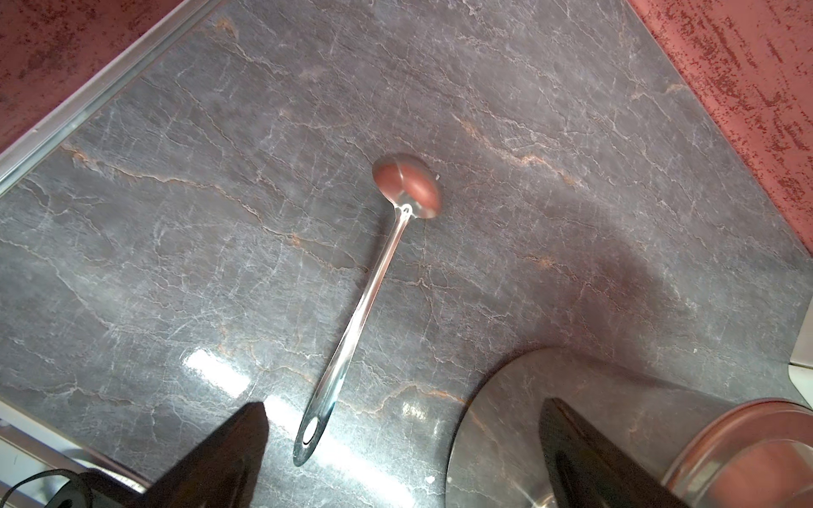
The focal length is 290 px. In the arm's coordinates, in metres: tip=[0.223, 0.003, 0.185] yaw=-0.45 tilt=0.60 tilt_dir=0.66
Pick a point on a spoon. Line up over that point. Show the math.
Spoon: at (364, 304)
Spot straight below the gripper: (349, 324)
Offset right in the picture ≈ 0.012 m
Offset up in the picture ≈ 0.018 m
Picture right, in the arm's axes = (cos(yaw), sin(yaw)) = (cos(-0.45), sin(-0.45)) = (0.900, -0.435)
Picture up, in the arm's axes = (-sin(yaw), cos(yaw)) = (0.435, 0.900)
Move = offset right · picture right + offset up · picture up = 0.012 · (0.900, -0.435) + 0.018 · (0.435, 0.900) = (0.019, 0.011) m
Goal = tip + move = (0.223, 0.003) + (0.019, 0.011) = (0.242, 0.014) m
Distance to move = √(0.019² + 0.011²) = 0.022 m
Already lined up (within 0.02 m)? 0.022 ≥ 0.02, so no
